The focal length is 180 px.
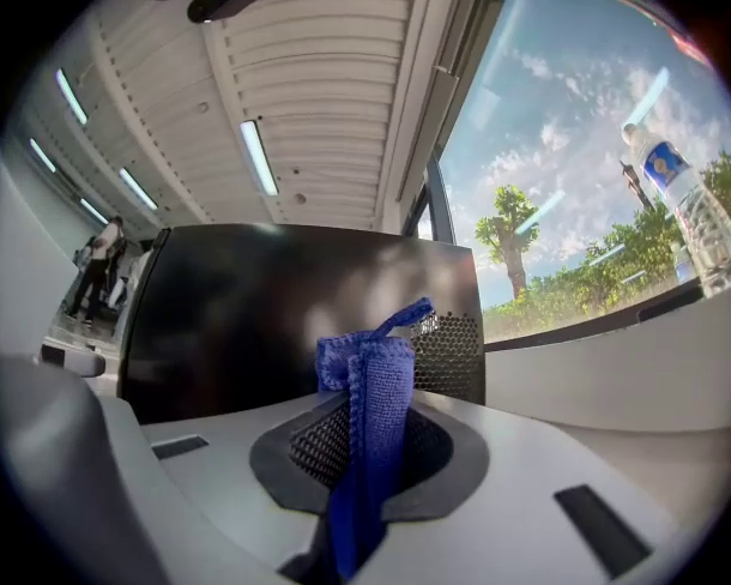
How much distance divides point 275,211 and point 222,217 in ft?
5.237

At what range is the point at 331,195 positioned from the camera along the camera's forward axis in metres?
3.030

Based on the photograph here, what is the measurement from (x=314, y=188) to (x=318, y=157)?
2.047ft

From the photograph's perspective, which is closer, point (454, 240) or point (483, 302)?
point (483, 302)

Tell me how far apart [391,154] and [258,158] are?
1771 mm

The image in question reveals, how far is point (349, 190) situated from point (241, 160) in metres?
1.881

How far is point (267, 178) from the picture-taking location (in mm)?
2258

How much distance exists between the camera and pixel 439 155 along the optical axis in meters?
1.357

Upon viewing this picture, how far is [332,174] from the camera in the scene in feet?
8.529

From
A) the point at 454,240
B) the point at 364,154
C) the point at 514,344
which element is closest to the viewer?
the point at 514,344

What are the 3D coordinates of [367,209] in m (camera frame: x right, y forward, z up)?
(0.028, 3.279, 1.585)

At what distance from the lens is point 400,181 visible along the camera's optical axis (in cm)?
231.1

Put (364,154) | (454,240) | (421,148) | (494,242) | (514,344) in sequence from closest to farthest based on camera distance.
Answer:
(514,344) < (494,242) < (454,240) < (421,148) < (364,154)

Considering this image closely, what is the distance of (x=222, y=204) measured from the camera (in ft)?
10.227

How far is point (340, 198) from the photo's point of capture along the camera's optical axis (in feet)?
10.097

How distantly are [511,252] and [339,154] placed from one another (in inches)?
103.21

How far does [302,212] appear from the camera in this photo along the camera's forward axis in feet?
11.320

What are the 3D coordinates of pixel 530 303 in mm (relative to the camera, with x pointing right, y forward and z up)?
(661, 571, -41)

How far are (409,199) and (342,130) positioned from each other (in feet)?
4.320

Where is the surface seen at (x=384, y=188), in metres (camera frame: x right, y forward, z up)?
(0.275, 2.556, 1.588)

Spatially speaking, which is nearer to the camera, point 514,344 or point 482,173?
point 514,344

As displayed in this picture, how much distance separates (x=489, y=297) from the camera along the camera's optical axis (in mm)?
814

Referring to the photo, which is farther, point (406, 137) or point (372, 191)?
point (372, 191)
